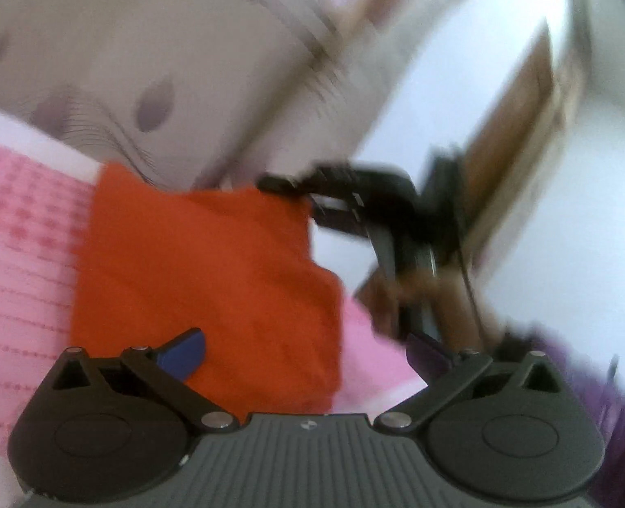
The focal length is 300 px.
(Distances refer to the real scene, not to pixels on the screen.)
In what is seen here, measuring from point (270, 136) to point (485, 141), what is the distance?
96.1 centimetres

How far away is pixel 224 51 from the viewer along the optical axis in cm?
35.4

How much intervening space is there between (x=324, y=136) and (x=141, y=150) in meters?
0.318

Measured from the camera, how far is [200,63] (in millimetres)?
347

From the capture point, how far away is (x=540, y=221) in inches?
54.84

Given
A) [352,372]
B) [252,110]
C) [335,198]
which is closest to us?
[335,198]

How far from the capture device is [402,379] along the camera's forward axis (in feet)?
1.281

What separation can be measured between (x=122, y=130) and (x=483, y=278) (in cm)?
157.9

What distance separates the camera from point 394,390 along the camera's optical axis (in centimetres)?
33.8

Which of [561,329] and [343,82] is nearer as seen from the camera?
[343,82]

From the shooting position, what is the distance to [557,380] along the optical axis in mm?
64

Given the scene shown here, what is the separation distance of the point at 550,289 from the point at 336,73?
1671mm

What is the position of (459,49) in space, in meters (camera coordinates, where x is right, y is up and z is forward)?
(0.409, 0.573, 0.635)

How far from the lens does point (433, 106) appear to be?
0.707m

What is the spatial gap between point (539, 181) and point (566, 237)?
14.92 inches

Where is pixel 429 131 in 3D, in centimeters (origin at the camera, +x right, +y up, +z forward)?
(32.7, 34.3, 75.8)

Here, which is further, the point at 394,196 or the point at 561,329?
the point at 561,329

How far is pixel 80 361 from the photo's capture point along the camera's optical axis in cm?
7.0

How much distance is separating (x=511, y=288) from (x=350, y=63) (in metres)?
1.588

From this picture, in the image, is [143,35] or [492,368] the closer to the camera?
[492,368]

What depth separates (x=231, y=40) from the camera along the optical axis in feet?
1.142

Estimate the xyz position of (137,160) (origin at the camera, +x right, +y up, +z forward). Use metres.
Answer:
(-0.253, 0.137, 0.375)

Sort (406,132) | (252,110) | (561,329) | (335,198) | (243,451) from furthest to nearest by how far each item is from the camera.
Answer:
(561,329) > (406,132) > (252,110) > (335,198) > (243,451)
